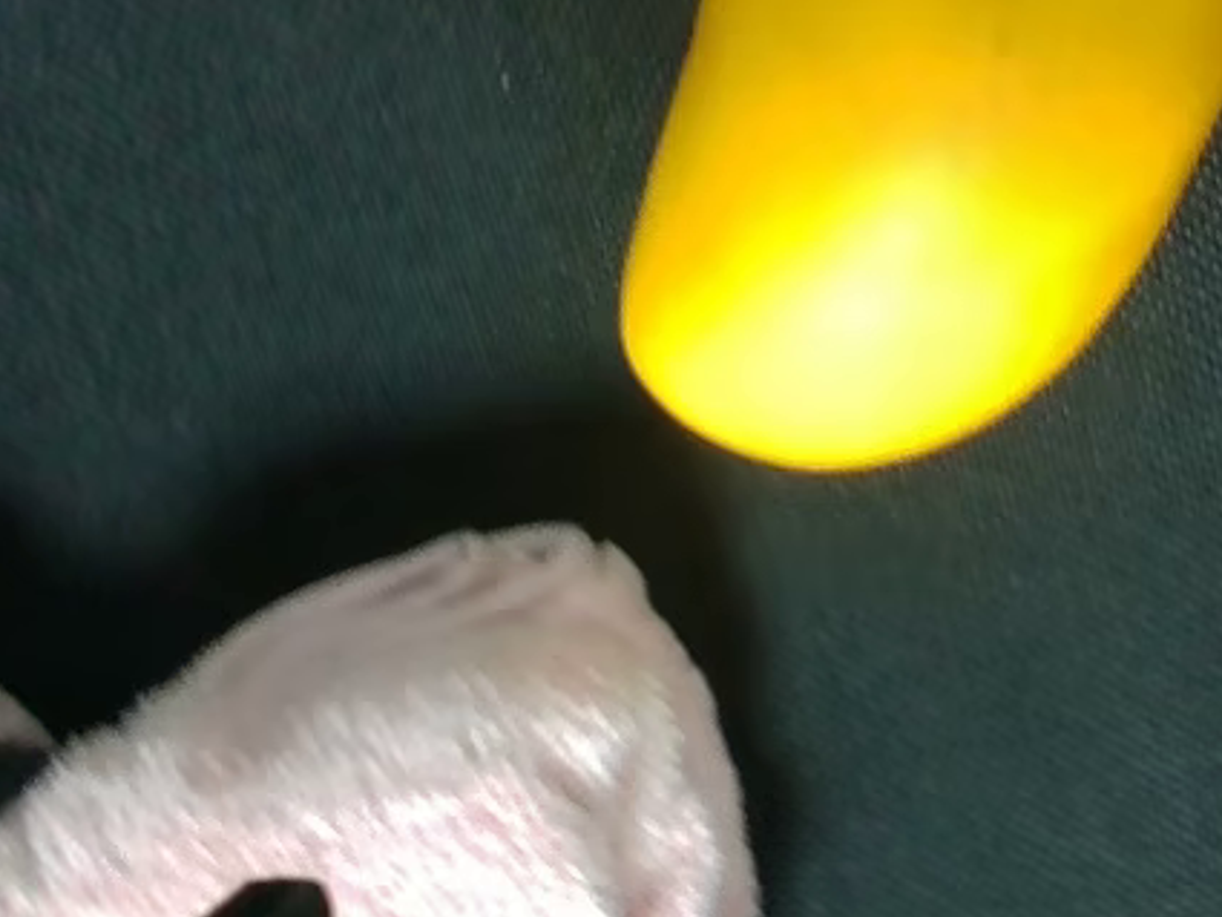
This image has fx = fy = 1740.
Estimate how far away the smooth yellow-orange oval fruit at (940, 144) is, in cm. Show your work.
Actual span ≈ 5.7 cm
Endpoints: (680, 80), (1174, 202)
Apparent span = √((1174 − 680)² + (202 − 80)²) = 509 px
Depth = focal length × actual span / apparent span = 1740 × 5.7 / 509 = 19.5 cm
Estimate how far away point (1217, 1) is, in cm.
18.3
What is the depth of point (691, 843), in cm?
22.8
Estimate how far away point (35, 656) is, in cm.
27.7
